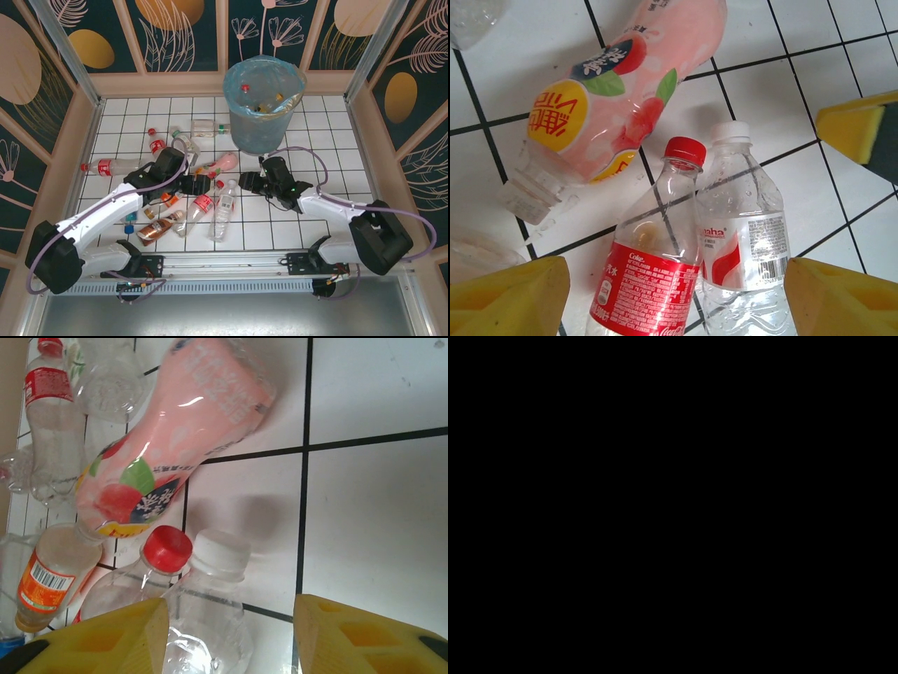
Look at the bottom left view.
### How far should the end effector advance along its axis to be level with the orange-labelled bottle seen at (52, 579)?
5.2 in

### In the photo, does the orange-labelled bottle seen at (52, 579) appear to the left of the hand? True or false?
True

